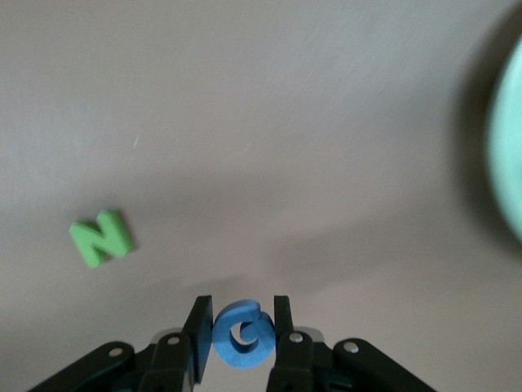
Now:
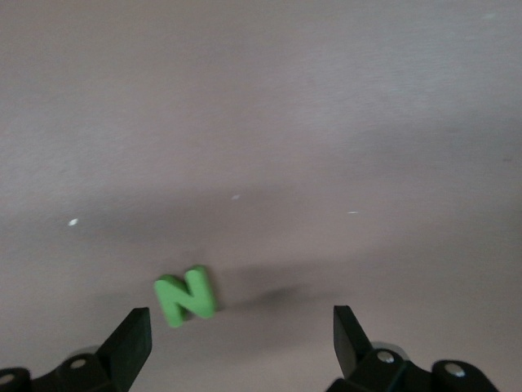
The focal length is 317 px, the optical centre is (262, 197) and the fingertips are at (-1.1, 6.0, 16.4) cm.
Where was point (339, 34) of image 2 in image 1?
out of view
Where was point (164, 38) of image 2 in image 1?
out of view
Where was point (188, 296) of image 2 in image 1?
[101, 238]
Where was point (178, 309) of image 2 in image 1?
[94, 250]
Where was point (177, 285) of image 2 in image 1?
[91, 228]
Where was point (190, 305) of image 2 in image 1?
[104, 245]
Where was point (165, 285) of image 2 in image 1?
[80, 229]
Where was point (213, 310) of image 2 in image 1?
[126, 249]
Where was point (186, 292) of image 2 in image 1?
[100, 234]
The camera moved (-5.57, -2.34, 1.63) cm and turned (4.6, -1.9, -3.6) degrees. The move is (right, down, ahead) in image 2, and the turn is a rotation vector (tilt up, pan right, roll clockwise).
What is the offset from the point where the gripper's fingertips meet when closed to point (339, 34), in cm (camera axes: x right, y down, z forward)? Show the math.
Match in image 1: out of view, so can't triangulate
Estimated depth ~ 17.6 cm
Right of the camera = (x - centre x) * depth / focal length = (339 - 262) * 17.6 / 317 = 4.3 cm
Down from the camera = (y - centre y) * depth / focal length = (34 - 197) * 17.6 / 317 = -9.0 cm
Offset = (right, down, depth) - fingertips = (4.3, -9.0, 17.6) - (-1.1, 6.0, 16.4) = (5.4, -15.0, 1.2) cm
Between the fingers? no
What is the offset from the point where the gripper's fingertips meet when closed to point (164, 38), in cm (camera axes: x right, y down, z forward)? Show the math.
Match in image 1: out of view, so can't triangulate
Estimated depth ~ 17.8 cm
Right of the camera = (x - centre x) * depth / focal length = (164 - 262) * 17.8 / 317 = -5.5 cm
Down from the camera = (y - centre y) * depth / focal length = (38 - 197) * 17.8 / 317 = -8.9 cm
Offset = (right, down, depth) - fingertips = (-5.5, -8.9, 17.8) - (-1.1, 6.0, 16.4) = (-4.4, -14.9, 1.4) cm
Between the fingers? no
